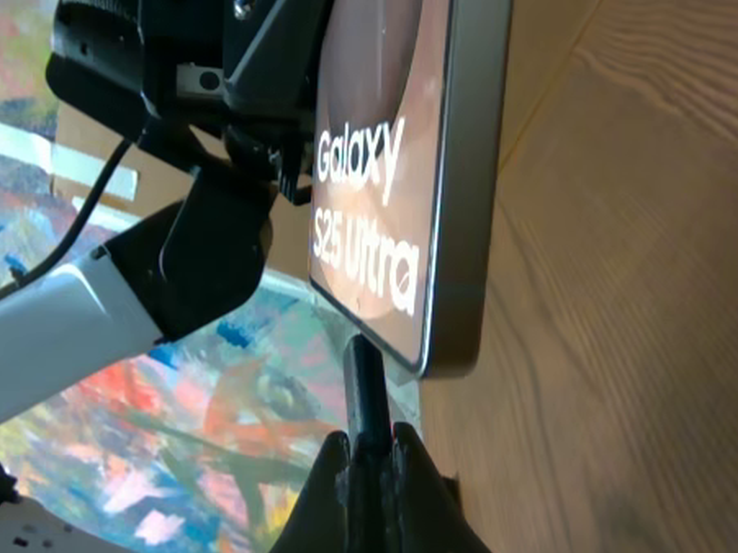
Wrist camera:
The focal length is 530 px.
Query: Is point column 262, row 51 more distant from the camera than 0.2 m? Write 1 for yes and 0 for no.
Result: 0
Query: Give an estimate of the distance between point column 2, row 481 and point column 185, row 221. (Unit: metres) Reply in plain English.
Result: Roughly 0.230 m in a straight line.
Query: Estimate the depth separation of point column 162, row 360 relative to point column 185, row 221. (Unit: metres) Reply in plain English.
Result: My estimate is 0.726 m.
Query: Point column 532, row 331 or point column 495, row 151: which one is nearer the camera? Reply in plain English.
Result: Point column 495, row 151, it seems.
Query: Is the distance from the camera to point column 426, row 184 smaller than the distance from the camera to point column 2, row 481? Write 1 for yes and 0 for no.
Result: 1
